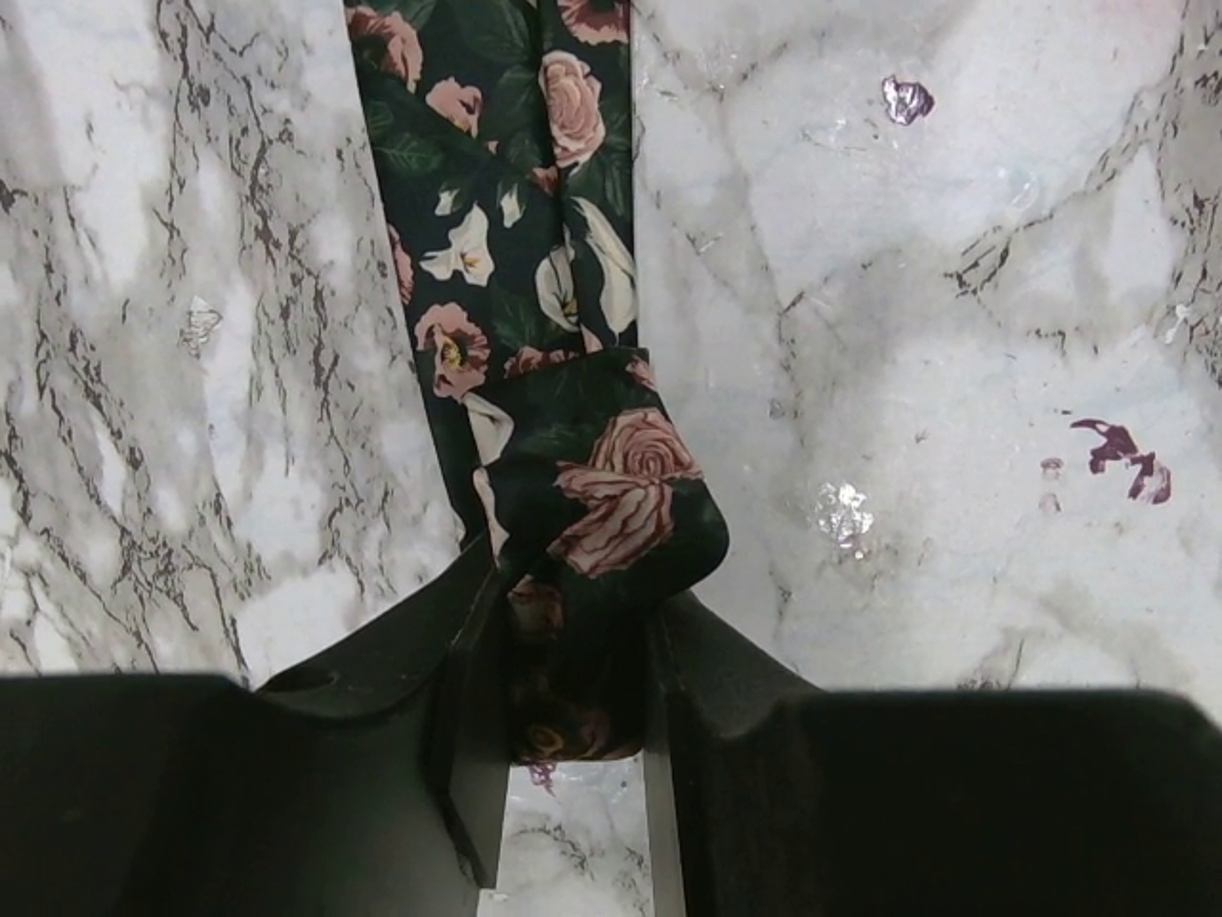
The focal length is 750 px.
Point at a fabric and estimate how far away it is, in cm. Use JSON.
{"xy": [499, 100], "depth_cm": 13.6}
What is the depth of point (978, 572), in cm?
15.5
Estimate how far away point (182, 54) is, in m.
0.137
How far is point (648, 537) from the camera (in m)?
0.103
